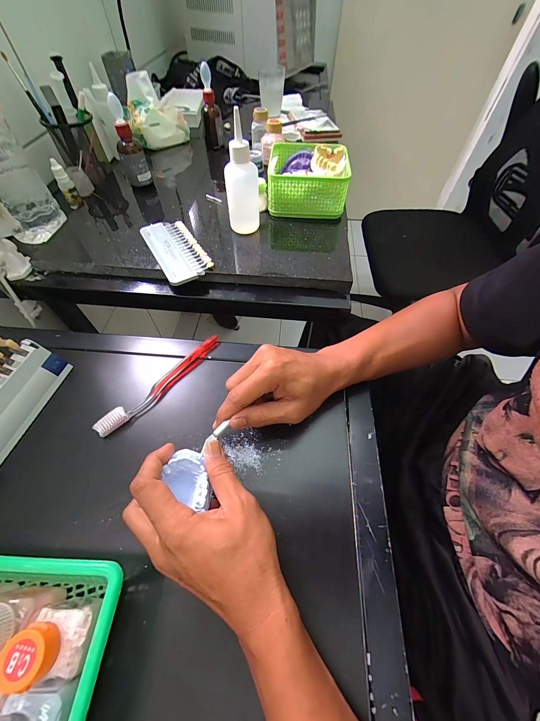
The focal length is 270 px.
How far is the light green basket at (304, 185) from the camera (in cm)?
47.8
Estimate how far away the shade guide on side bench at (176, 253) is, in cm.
41.3
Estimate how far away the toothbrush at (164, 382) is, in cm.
36.5
